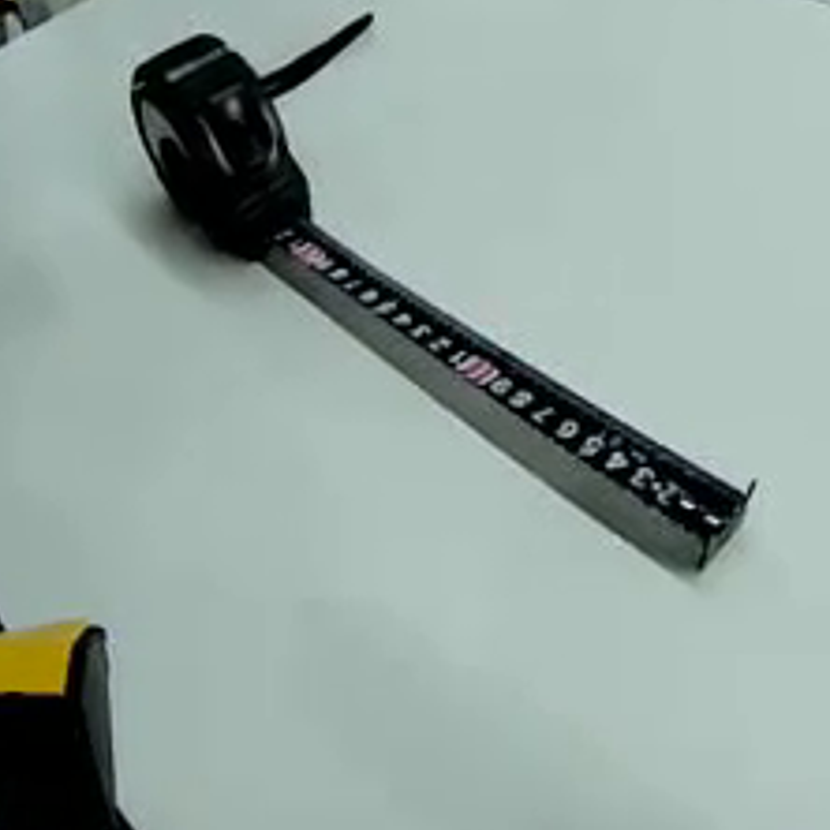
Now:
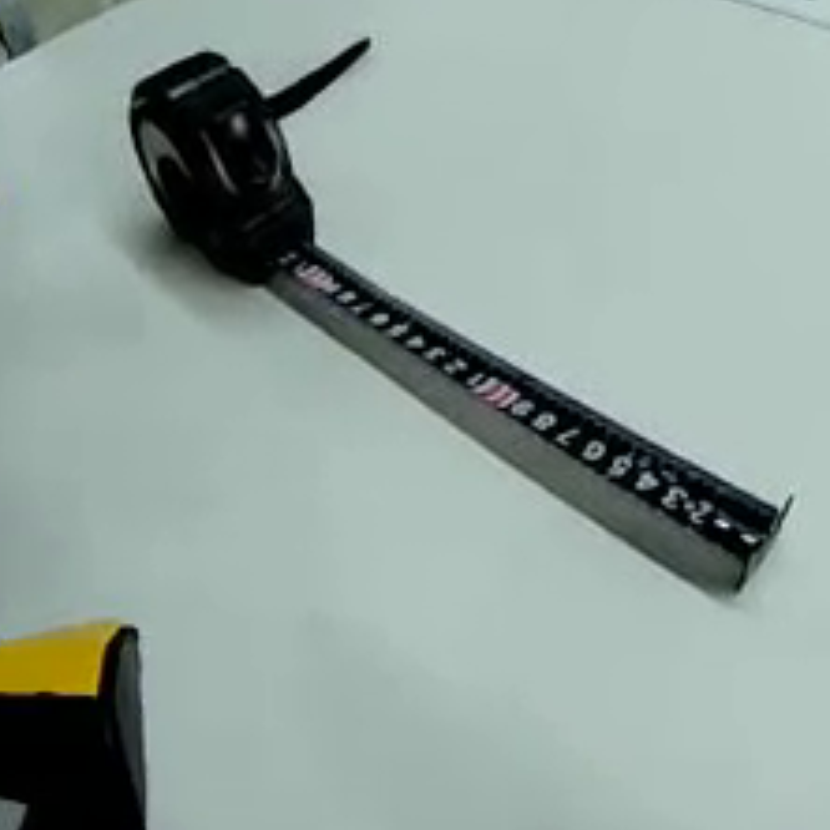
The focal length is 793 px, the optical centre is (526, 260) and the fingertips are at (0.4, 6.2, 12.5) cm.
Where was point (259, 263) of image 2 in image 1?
[257, 240]
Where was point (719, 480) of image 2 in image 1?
[686, 462]
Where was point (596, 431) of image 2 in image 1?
[570, 410]
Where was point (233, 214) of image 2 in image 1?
[230, 194]
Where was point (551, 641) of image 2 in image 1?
[523, 616]
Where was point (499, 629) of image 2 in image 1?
[473, 604]
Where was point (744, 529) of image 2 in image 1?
[708, 511]
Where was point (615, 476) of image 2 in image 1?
[586, 456]
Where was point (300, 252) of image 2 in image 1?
[296, 229]
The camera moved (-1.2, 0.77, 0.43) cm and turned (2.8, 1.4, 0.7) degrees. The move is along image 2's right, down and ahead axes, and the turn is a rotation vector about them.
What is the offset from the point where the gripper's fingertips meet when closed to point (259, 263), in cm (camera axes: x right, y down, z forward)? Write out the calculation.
Match in image 1: (257, 240)
Lens distortion: too large to triangulate
Estimated depth ≈ 31.8 cm
Right of the camera ≈ -11.1 cm
Down from the camera ≈ 0.1 cm
From the fingertips = (right, down, depth) - fingertips = (-11.1, 0.1, 31.8) - (0.4, 6.2, 12.5) = (-11.5, -6.1, 19.3) cm
Between the fingers? no
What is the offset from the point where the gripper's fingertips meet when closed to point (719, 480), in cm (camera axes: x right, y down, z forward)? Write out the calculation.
Match in image 1: (686, 462)
Lens distortion: too large to triangulate
Estimated depth ≈ 22.7 cm
Right of the camera ≈ 5.8 cm
Down from the camera ≈ 6.6 cm
From the fingertips = (right, down, depth) - fingertips = (5.8, 6.6, 22.7) - (0.4, 6.2, 12.5) = (5.4, 0.4, 10.2) cm
Between the fingers? no
